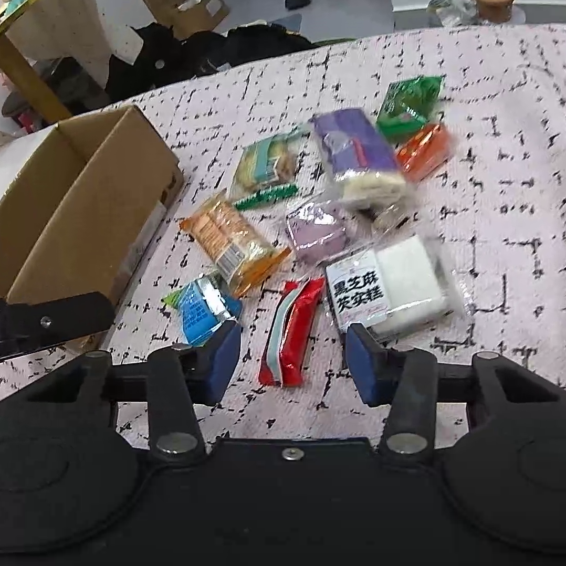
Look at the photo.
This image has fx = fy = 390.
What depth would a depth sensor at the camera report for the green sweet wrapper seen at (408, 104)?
Approximately 26.9 centimeters.

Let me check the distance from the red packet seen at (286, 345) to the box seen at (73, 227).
Approximately 18.4 centimeters.

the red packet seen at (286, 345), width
Approximately 2.3 centimeters.

